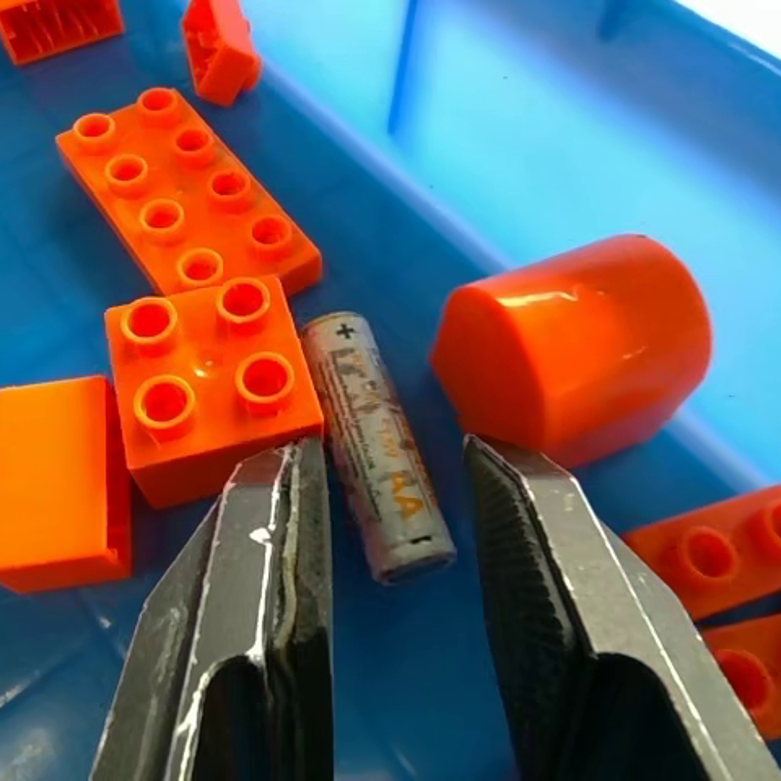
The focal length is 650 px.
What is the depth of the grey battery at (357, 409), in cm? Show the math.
Physical size ≈ 4.6 cm
Edge pixels: (322, 315), (417, 570)
Size in the image = √((417 - 322)² + (570 - 315)²) = 272 px
Depth = focal length × physical size / size in the image = 650 × 4.6 / 272 = 11.0 cm
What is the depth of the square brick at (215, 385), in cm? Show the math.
Physical size ≈ 3.0 cm
Edge pixels: (119, 413), (305, 360)
Size in the image = √((305 - 119)² + (413 - 360)²) = 193 px
Depth = focal length × physical size / size in the image = 650 × 3.0 / 193 = 10.1 cm
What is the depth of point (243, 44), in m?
0.148
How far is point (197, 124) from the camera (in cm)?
13.9
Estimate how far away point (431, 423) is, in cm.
11.7
